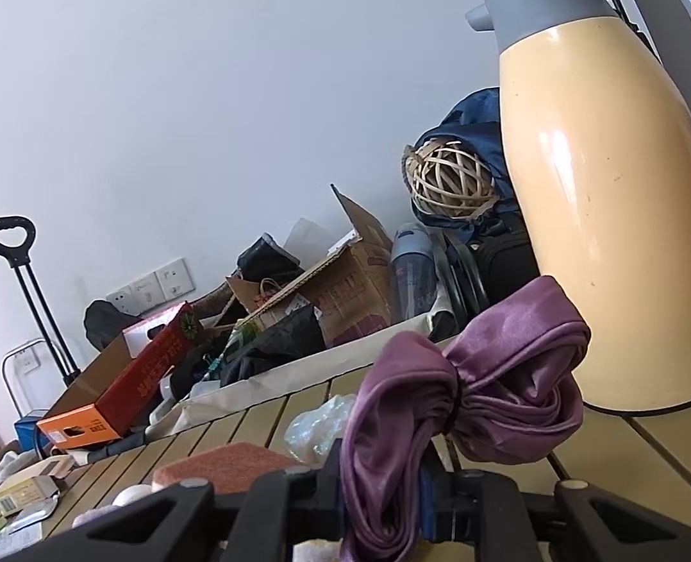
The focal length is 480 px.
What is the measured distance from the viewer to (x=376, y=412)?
108 mm

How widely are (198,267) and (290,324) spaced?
23.23 inches

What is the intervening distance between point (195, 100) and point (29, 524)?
0.995m

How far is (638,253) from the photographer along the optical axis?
237 millimetres

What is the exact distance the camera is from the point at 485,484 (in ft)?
0.281

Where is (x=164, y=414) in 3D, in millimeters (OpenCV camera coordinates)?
(-297, 208, 711)

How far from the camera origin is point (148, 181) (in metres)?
1.141

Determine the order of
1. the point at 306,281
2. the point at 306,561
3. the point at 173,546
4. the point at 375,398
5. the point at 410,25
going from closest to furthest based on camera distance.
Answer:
the point at 173,546
the point at 375,398
the point at 306,561
the point at 306,281
the point at 410,25

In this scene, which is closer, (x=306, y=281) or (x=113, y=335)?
(x=306, y=281)

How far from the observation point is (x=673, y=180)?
0.222m

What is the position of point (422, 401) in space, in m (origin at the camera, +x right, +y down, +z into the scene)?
(0.019, 0.030, 0.114)

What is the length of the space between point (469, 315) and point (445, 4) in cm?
87.9

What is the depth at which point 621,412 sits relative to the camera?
10.65 inches

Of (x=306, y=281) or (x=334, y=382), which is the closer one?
(x=334, y=382)

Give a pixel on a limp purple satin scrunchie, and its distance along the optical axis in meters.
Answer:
(466, 408), 0.120 meters

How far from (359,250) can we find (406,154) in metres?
0.375

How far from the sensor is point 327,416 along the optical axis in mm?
343

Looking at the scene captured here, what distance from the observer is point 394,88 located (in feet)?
3.505
